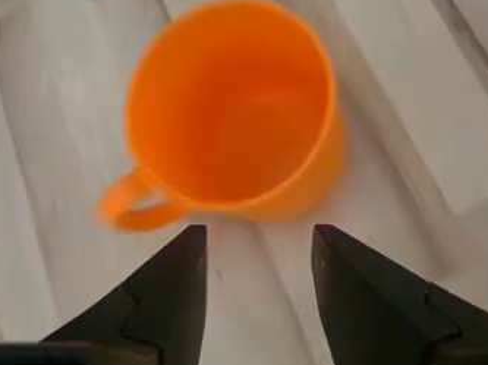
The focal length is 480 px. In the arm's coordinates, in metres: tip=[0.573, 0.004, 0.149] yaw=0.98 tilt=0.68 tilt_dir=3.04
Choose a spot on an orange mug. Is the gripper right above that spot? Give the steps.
Orange mug: pixel (233, 123)
Spot straight below the gripper: (349, 260)
Gap right in the picture ~ -0.060 m
Gap up in the picture ~ 0.078 m
Picture right, in the arm's axes = (cos(yaw), sin(yaw)) = (cos(0.98), sin(0.98)) = (0.557, 0.830)
Picture up, in the arm's axes = (-sin(yaw), cos(yaw)) = (-0.830, 0.557)
Move = gap right * picture right + gap up * picture up = -0.060 * (0.557, 0.830) + 0.078 * (-0.830, 0.557) = (-0.098, -0.006) m
New position = tip + move = (0.573, 0.004) + (-0.098, -0.006) = (0.475, -0.002) m
Distance to move = sqrt((-0.098)**2 + (-0.006)**2) = 0.098 m
Lined up (within 0.02 m)? 0.098 >= 0.02, so no
